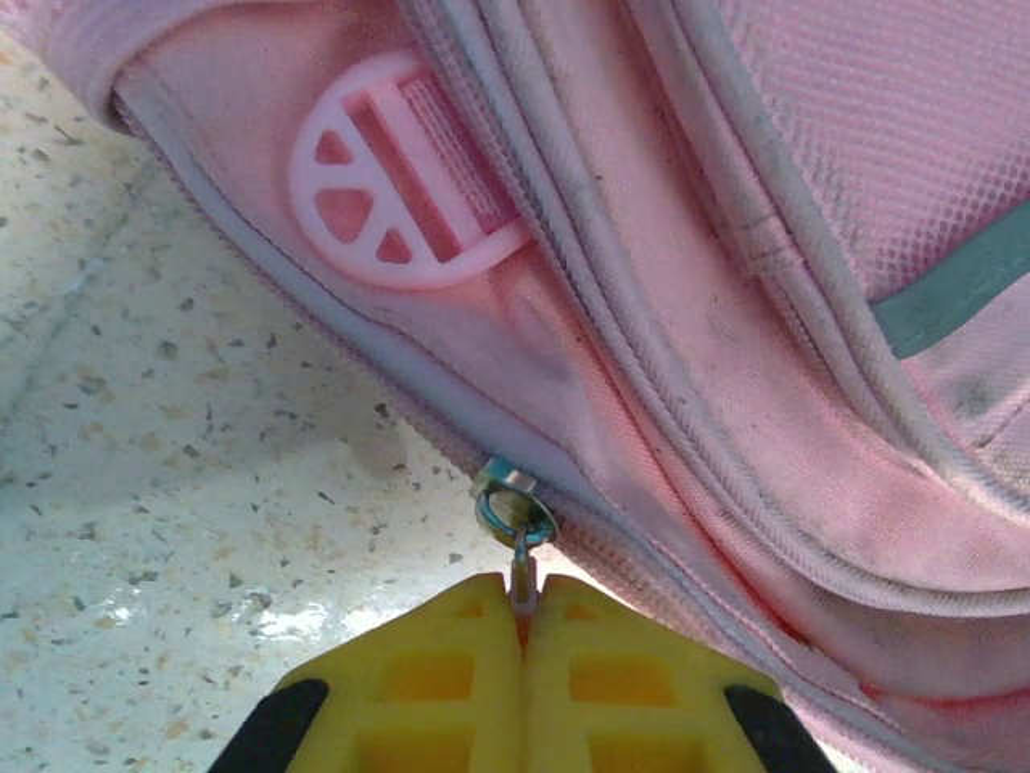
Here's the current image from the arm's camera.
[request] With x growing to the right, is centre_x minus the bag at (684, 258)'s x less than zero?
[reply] yes
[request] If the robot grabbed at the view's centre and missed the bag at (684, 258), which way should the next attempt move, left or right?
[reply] right
